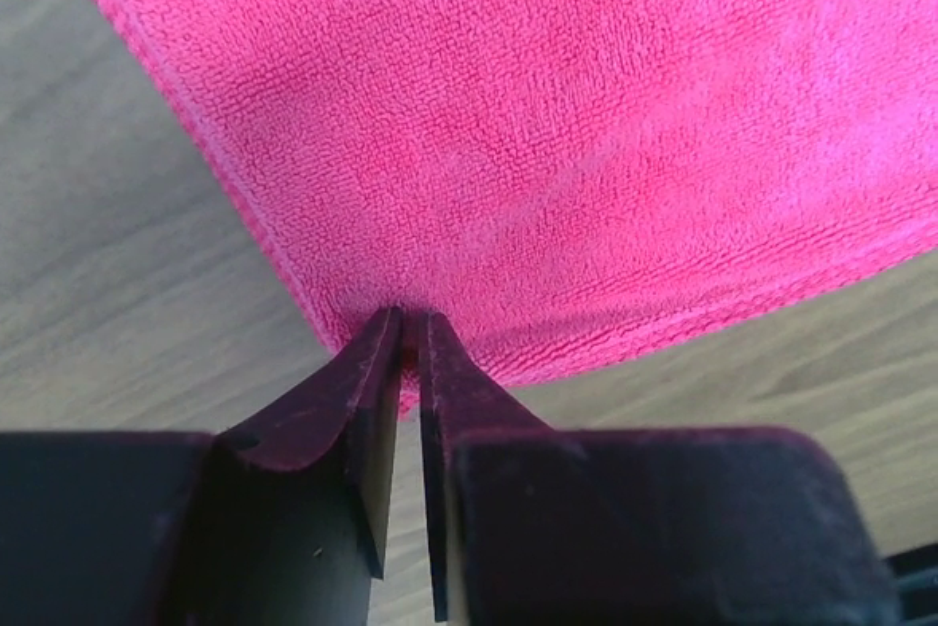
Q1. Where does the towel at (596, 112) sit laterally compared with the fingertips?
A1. right: 3.8 cm

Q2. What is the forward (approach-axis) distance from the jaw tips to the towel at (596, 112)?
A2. approx. 1.7 cm

